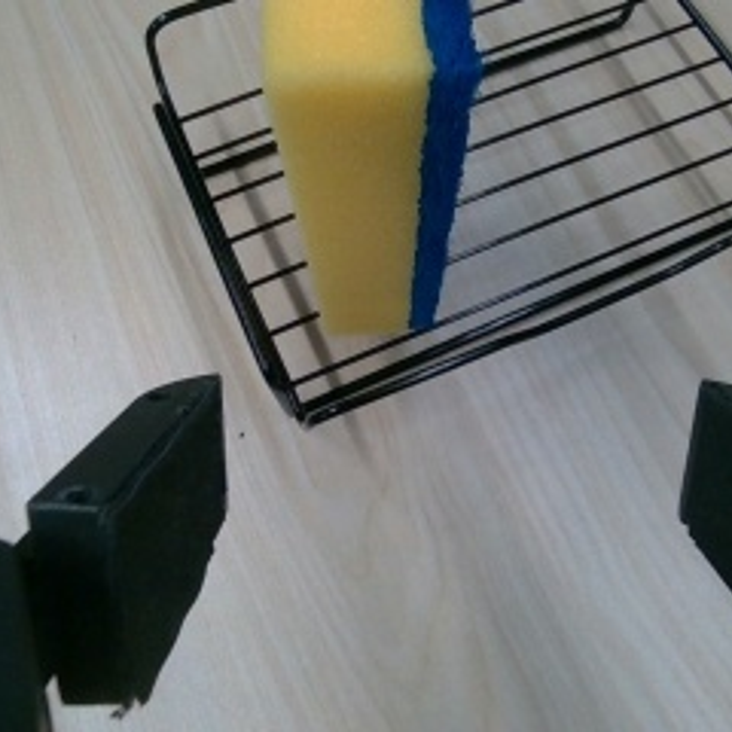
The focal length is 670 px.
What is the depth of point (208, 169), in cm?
26.1
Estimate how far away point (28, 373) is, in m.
0.235
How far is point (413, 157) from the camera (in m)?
0.119
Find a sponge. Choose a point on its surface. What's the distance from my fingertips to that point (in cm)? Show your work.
Where the fingertips would meet: pixel (441, 404), depth ≈ 11.2 cm
Sponge: pixel (370, 59), depth ≈ 10.0 cm
Forward = object depth - fingertip depth = 10.0 - 11.2 = -1.2 cm
Right of the fingertips ≈ -1.2 cm
Down from the fingertips ≈ -5.3 cm
Total distance = sqrt(forward^2 + right^2 + down^2) = sqrt((-1.2)^2 + (-1.2)^2 + (-5.3)^2) = 5.6 cm
